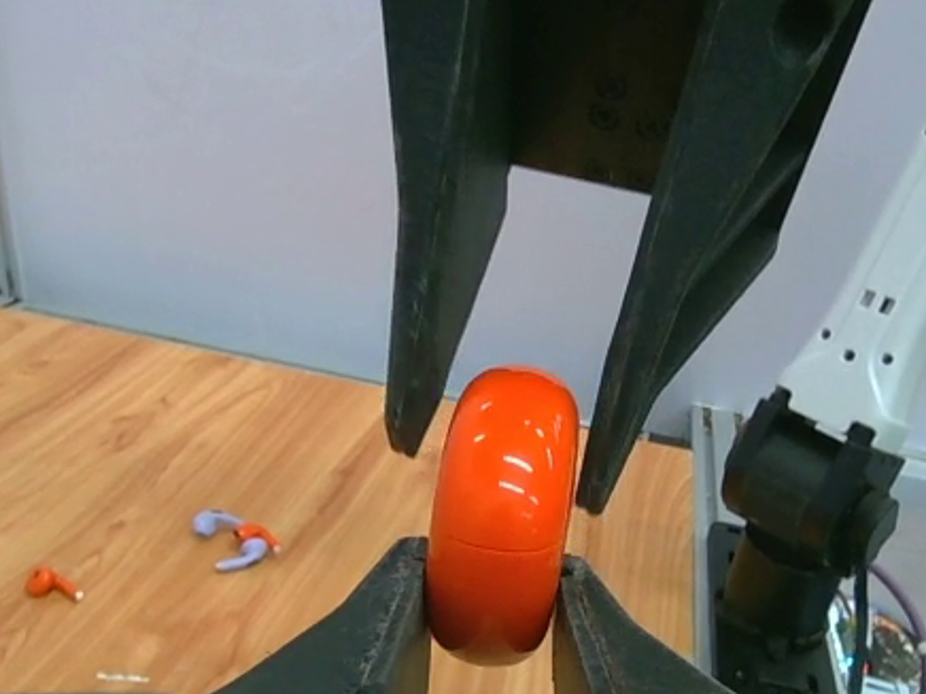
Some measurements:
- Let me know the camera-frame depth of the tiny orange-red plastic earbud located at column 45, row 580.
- about 46.7cm
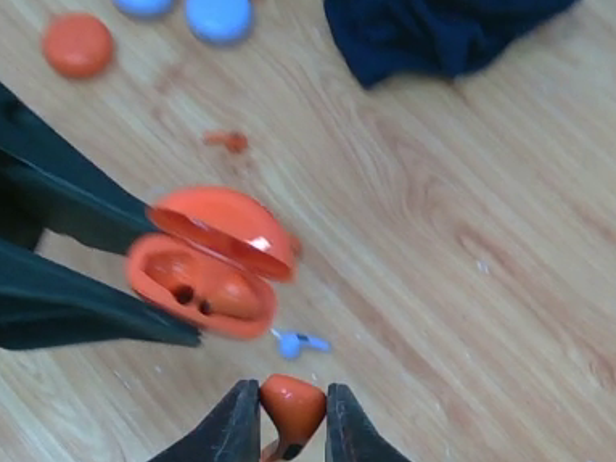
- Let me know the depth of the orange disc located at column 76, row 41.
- about 44.2cm
